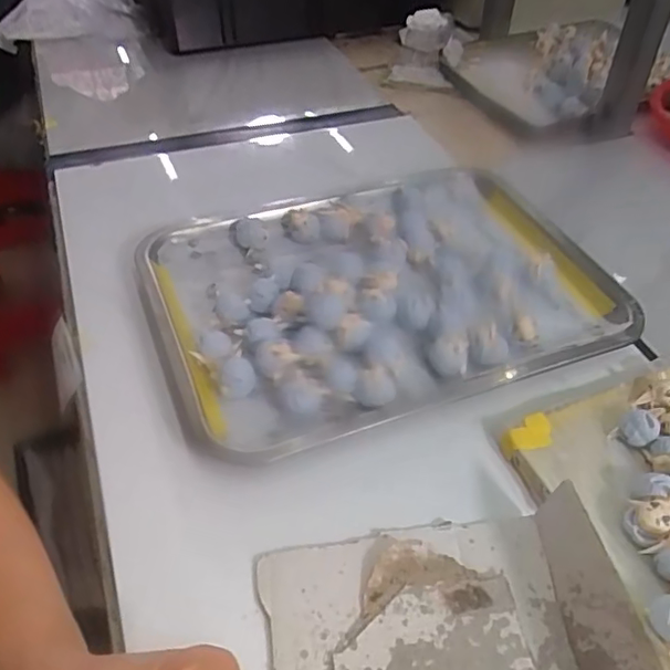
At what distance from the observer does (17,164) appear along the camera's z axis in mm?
1133

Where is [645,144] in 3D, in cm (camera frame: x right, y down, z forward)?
(35.7, -21.9, 72.1)

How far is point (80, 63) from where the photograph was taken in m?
0.897

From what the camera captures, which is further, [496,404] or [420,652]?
[496,404]

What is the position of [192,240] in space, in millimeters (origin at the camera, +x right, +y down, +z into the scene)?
(-121, -80, 537)

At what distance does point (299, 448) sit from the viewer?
1.302 feet

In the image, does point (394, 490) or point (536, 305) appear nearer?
point (394, 490)

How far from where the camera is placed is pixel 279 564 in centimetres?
34.4

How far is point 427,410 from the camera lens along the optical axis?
1.376ft

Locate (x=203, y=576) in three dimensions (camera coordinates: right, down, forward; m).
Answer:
(-0.074, 0.136, 0.342)

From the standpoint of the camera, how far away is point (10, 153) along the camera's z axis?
112.3 cm

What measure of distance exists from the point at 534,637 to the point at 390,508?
105mm

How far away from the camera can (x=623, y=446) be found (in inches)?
16.21

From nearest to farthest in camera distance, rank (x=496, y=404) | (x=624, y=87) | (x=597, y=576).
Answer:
(x=597, y=576) < (x=496, y=404) < (x=624, y=87)

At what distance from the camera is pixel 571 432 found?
41.5cm

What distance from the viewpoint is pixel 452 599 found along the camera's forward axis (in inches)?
12.91

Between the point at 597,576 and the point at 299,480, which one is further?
the point at 299,480

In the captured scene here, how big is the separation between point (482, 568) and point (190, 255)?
13.86 inches

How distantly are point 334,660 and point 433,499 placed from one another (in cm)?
11.3

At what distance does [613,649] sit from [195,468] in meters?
0.256

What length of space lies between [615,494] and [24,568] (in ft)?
1.109

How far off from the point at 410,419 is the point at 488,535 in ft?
0.299

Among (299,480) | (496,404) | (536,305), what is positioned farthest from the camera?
(536,305)
